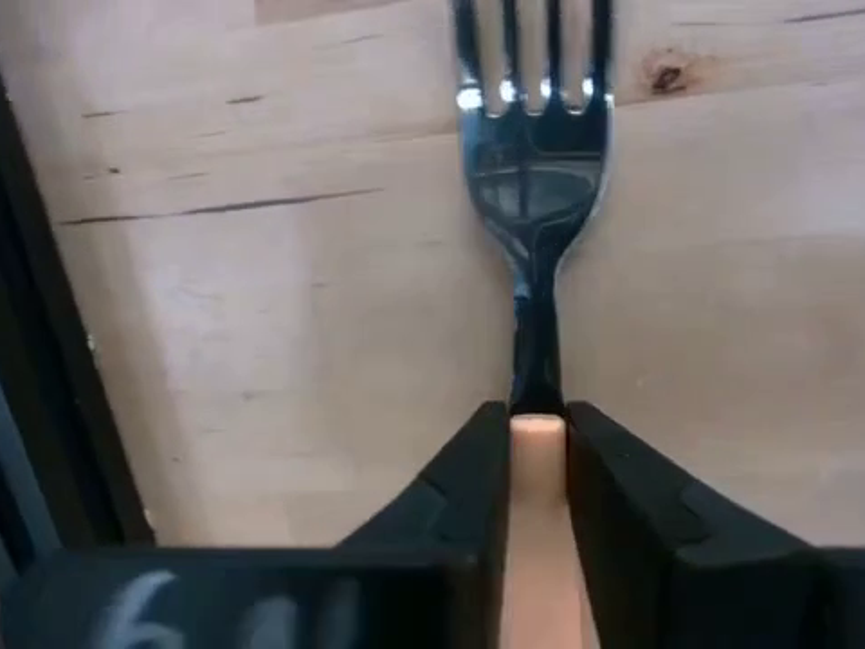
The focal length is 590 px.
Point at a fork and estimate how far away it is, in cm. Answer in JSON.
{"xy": [530, 150], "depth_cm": 8.9}
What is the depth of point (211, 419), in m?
0.112
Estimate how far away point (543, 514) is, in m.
0.096
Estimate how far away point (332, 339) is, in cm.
10.4
